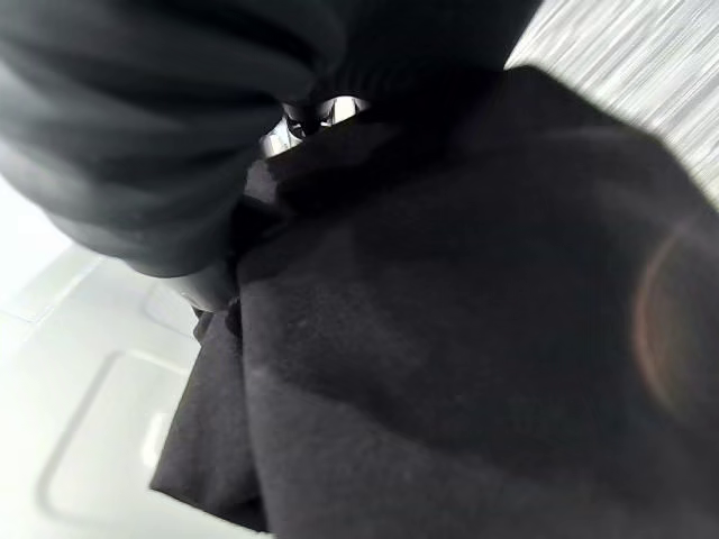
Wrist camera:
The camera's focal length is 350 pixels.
Would the spot at pixel (547, 262) be more than 23 cm from the camera in this shot? Reply YES or NO.
NO.
Could you estimate how far the spot at pixel (255, 290) is from the camera? A rough figure will do.
9 cm.
Which one is deeper in the image, the spot at pixel (167, 270) or the spot at pixel (81, 90)?
The spot at pixel (167, 270).
